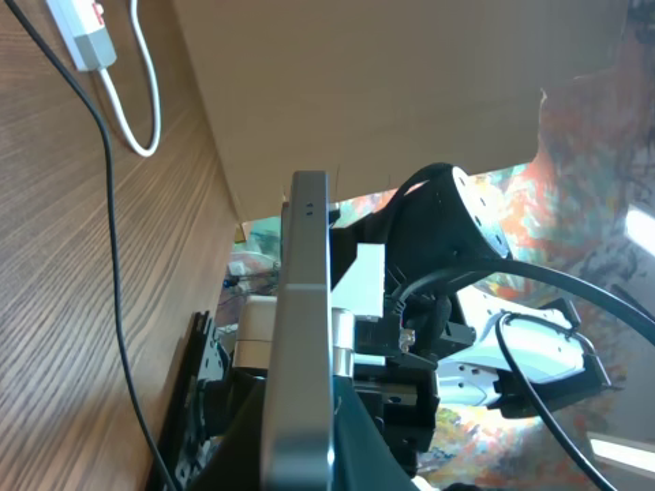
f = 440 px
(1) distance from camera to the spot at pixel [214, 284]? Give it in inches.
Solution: 28.3
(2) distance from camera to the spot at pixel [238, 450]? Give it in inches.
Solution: 2.5
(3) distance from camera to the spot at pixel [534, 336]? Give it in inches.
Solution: 14.9
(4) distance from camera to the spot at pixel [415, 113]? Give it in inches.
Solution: 34.6
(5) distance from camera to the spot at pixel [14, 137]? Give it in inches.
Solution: 11.9
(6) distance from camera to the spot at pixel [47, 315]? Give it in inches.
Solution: 12.0
